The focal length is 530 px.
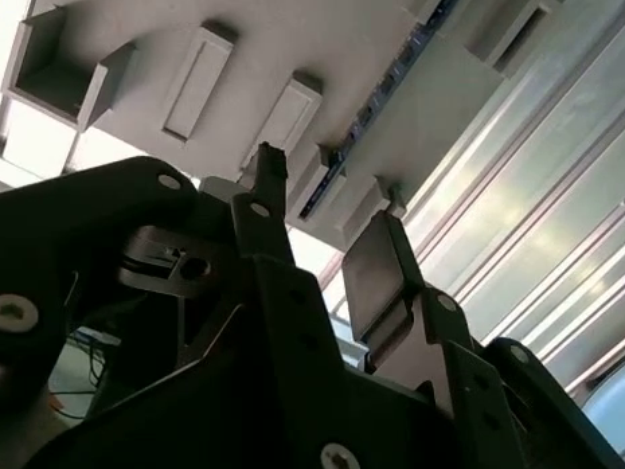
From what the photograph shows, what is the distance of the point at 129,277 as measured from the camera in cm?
10.3

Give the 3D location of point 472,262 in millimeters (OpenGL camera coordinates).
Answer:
(95, -17, -323)

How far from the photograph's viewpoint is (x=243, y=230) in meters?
0.11

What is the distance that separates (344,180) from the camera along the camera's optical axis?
26.2 cm

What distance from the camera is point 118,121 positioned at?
10.47 inches

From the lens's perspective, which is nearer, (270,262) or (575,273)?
(270,262)

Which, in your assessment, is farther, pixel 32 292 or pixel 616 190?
pixel 616 190

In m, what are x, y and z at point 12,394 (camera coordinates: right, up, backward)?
(-0.038, -0.020, -0.064)

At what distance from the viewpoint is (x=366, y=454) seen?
0.07 m

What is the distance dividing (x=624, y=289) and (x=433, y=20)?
0.21 m

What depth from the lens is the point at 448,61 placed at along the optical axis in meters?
0.25

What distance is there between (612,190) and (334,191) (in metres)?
0.16

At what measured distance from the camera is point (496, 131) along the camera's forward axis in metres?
0.28

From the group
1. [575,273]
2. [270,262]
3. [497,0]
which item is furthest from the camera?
[575,273]

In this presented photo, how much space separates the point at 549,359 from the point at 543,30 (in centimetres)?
22.5

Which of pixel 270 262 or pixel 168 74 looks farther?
pixel 168 74

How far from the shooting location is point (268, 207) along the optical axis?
12.2 centimetres

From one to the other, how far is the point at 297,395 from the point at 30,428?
3.5 centimetres

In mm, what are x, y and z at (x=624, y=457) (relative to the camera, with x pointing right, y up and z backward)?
(213, -153, -370)

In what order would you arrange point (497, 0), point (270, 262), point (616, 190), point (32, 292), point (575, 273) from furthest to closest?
point (575, 273) > point (616, 190) > point (497, 0) > point (270, 262) > point (32, 292)

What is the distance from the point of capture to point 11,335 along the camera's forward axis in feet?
0.21

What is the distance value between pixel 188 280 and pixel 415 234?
0.736 ft

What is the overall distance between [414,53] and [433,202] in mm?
89
